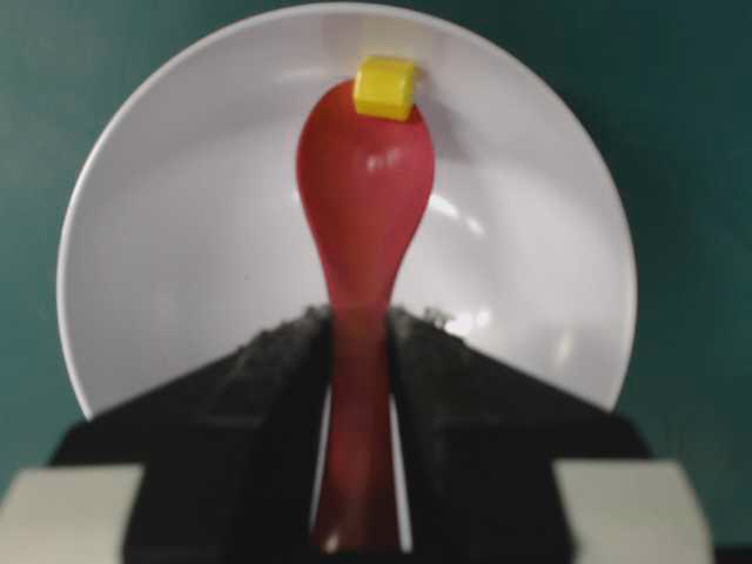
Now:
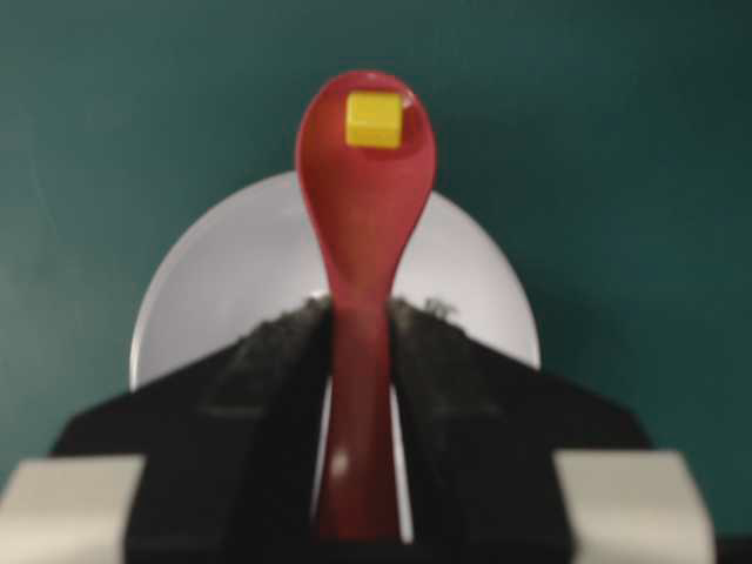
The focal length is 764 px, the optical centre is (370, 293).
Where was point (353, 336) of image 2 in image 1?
moved
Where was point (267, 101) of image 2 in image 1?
out of view
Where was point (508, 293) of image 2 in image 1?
[602, 197]
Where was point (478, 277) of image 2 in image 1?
[558, 163]
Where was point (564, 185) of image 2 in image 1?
out of view
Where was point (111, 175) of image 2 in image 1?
out of view
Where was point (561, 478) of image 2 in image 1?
on the gripper
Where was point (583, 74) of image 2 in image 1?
out of view
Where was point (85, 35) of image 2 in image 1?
out of view
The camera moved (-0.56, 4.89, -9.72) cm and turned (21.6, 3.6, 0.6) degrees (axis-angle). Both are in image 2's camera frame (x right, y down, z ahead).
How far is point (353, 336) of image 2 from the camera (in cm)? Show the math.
Match in image 1: it moved, so can't triangulate
Estimated depth ~ 16.2 cm
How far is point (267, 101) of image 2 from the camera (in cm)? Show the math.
Match in image 1: out of view, so can't triangulate
Estimated depth ~ 38.1 cm
